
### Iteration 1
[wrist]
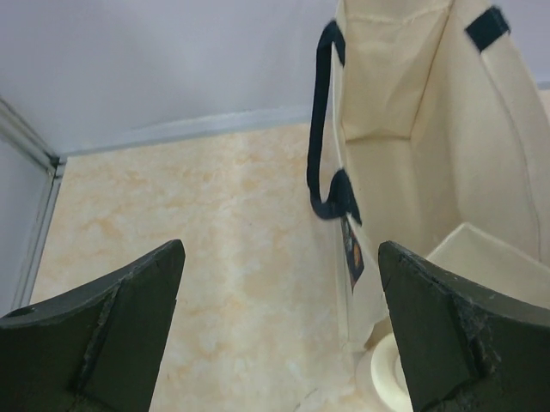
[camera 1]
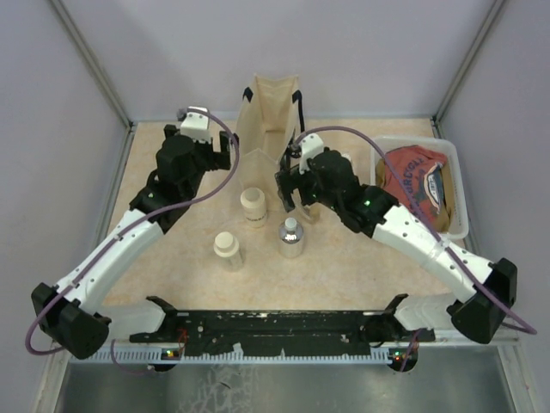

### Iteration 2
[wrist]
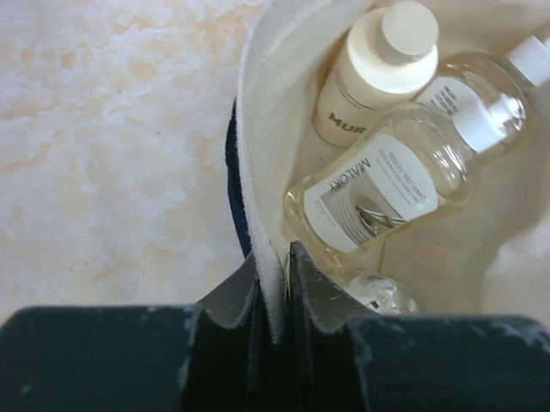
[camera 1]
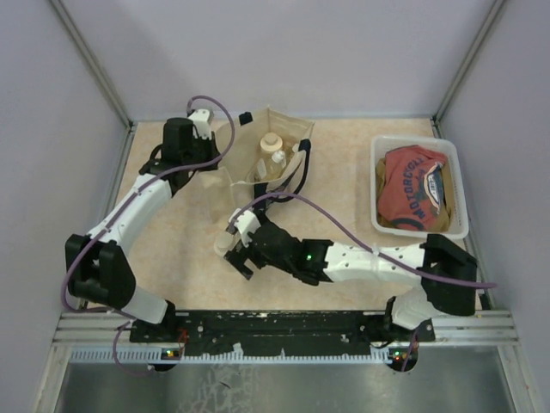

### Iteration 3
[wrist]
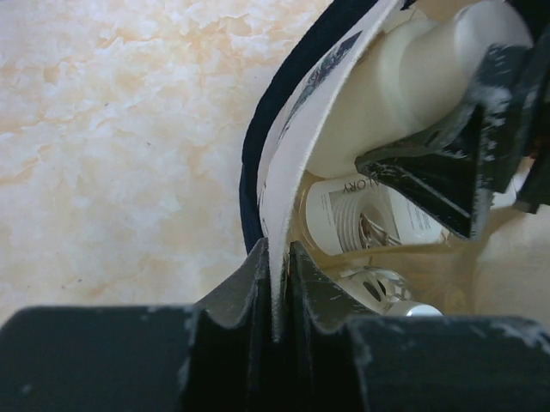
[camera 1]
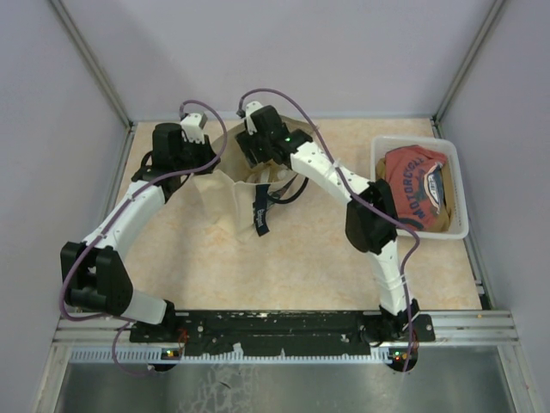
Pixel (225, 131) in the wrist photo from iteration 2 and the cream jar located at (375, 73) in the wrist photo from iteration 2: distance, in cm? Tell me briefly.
Around 17.1 centimetres, point to point.
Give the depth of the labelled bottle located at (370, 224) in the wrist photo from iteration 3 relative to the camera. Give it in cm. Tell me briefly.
25.4 centimetres, roughly.
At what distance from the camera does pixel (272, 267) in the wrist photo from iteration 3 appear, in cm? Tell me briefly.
Looks like 11.0 centimetres.
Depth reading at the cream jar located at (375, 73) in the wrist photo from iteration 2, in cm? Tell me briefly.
Depth: 23.5 centimetres.
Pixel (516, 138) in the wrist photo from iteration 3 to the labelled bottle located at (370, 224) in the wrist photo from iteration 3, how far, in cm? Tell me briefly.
About 16.1 centimetres, straight-line.
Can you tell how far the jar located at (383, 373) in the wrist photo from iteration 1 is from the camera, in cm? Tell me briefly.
Roughly 27.9 centimetres.
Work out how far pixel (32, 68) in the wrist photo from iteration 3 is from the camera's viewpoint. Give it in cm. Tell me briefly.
The depth is 33.3 centimetres.
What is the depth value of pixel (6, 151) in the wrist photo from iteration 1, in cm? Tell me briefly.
Somewhere near 56.0 centimetres.
